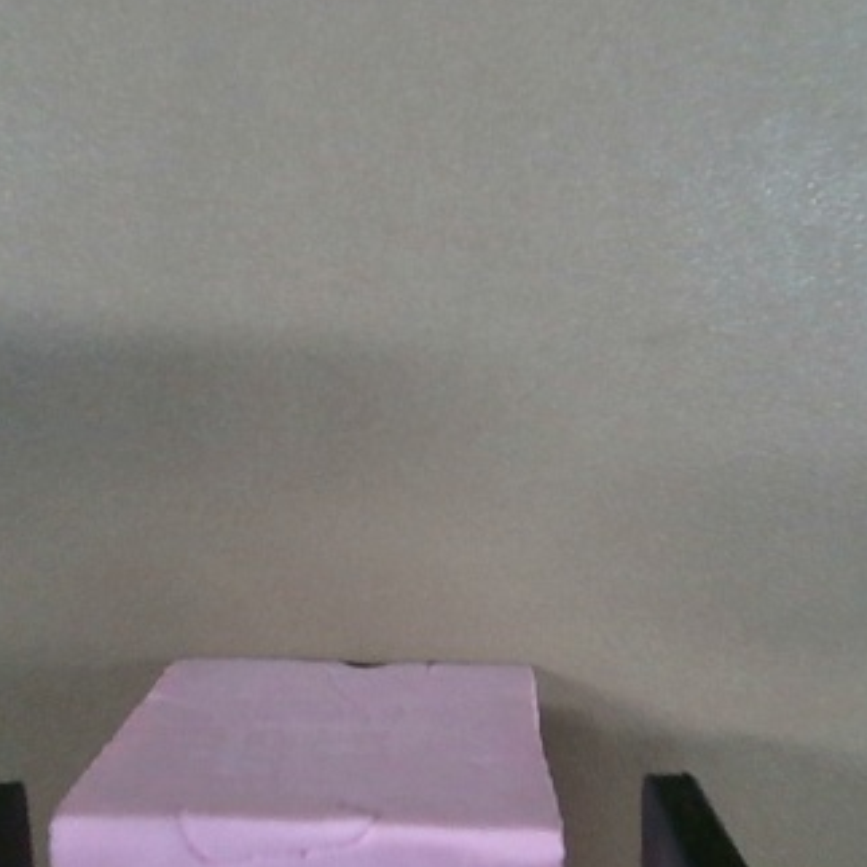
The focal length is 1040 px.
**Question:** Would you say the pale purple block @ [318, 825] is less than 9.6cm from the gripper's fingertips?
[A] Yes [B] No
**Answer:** [A]

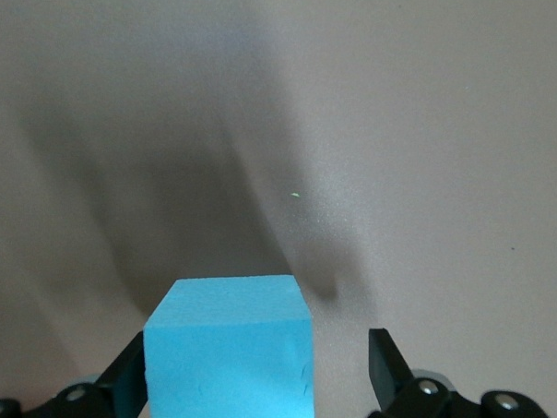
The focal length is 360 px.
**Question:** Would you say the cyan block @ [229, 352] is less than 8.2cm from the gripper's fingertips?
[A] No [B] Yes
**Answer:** [B]

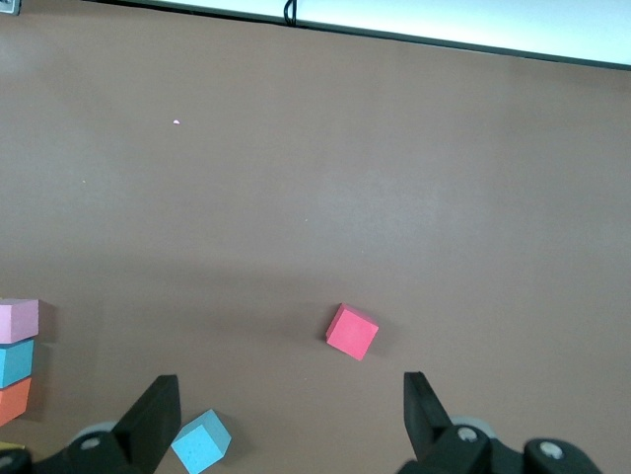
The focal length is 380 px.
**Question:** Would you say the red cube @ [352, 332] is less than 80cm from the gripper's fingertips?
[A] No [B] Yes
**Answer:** [B]

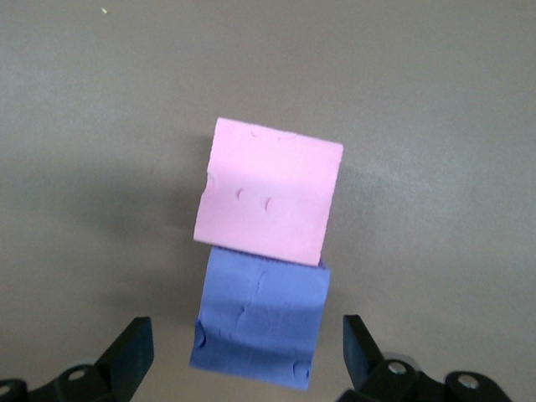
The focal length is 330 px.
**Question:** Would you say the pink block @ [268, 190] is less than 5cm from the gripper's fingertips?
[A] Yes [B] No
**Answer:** [B]

